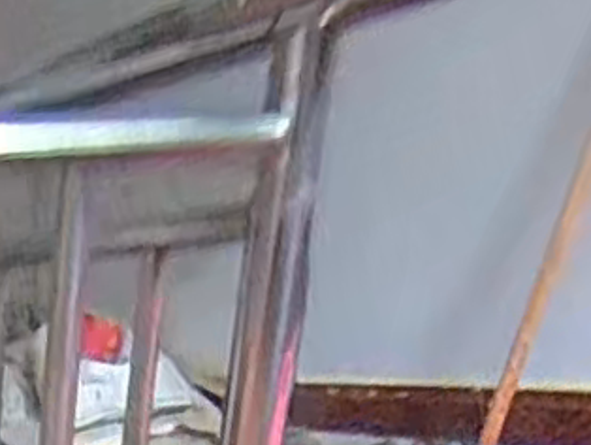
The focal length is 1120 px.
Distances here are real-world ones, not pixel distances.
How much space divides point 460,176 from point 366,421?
2.350 feet

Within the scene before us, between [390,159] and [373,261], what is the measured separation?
0.21m

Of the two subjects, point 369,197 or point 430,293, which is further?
point 430,293

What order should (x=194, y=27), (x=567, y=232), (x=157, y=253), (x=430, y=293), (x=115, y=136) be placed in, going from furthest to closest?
1. (x=430, y=293)
2. (x=567, y=232)
3. (x=157, y=253)
4. (x=194, y=27)
5. (x=115, y=136)

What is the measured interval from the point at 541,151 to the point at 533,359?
375 millimetres

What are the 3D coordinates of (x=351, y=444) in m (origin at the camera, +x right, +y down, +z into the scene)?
(0.118, 0.474, 2.425)

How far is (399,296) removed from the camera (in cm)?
207.9

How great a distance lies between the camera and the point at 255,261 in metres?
0.76

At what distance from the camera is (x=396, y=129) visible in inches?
72.06

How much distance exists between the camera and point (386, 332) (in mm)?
2113

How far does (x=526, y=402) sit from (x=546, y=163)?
0.46m

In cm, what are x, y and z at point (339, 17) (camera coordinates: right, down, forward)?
(2.7, -12.4, 68.0)

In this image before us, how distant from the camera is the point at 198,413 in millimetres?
2802

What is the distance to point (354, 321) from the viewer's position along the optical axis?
6.756 feet

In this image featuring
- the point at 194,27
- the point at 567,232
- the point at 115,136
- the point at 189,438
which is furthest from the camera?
the point at 189,438

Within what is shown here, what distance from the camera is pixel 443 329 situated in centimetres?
218.8

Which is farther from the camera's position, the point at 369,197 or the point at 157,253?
the point at 369,197

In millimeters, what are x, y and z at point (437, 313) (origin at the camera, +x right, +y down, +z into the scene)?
(270, 173, 2153)

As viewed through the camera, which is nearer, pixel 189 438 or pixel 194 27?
pixel 194 27

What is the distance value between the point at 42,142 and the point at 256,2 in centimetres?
18.3

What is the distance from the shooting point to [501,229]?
213.7cm

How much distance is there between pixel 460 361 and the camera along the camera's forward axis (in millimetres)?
2243

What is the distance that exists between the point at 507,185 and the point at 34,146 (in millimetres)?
1537
